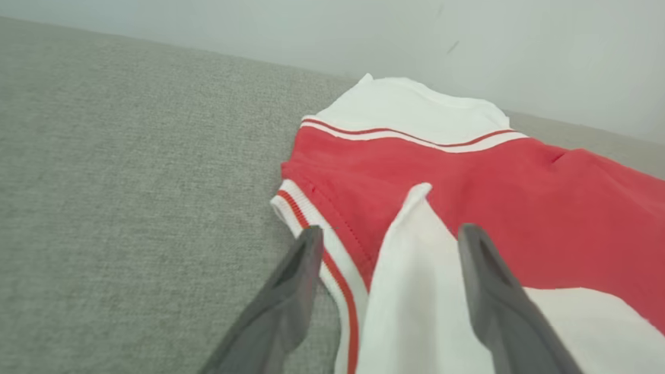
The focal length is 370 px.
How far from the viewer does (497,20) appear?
0.427 m

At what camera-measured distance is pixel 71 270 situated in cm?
12.6

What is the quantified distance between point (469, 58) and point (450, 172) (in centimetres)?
31.2

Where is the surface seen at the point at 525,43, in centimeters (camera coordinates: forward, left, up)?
(44.5, -23.8, 17.9)

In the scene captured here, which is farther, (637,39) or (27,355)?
(637,39)

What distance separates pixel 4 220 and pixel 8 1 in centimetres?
36.7

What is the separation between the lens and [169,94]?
217mm

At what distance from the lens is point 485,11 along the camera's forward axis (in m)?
0.421

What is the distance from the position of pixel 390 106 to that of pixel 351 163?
0.275ft

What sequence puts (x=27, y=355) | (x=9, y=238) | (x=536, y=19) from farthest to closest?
(x=536, y=19)
(x=9, y=238)
(x=27, y=355)

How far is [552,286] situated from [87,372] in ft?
0.575

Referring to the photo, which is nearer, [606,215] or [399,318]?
[399,318]

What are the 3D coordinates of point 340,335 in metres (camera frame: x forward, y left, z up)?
(0.128, -0.003, -0.053)

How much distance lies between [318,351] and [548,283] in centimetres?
11.0

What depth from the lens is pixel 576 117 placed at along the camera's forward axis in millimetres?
516

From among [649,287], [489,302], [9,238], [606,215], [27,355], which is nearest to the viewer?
[489,302]

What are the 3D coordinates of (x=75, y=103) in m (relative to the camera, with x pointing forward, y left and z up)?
(0.194, 0.121, 0.039)

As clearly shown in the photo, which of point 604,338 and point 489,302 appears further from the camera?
point 604,338

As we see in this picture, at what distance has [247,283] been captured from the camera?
13.4 cm

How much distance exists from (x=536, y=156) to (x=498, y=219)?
7.7cm

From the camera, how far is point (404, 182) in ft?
0.621

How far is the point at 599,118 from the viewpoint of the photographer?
0.522 m

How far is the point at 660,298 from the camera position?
154 millimetres
